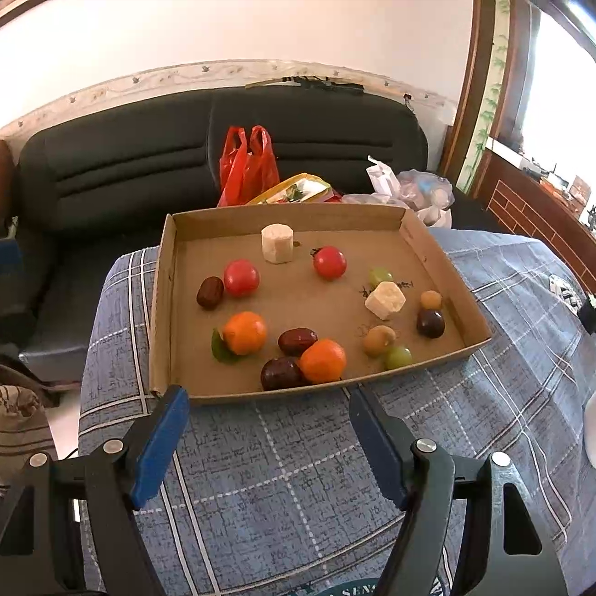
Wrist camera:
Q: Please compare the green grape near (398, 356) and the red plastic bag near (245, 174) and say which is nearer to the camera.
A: green grape
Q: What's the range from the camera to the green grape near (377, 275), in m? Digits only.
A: 0.272
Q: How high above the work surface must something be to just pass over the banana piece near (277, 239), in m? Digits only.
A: 0.043
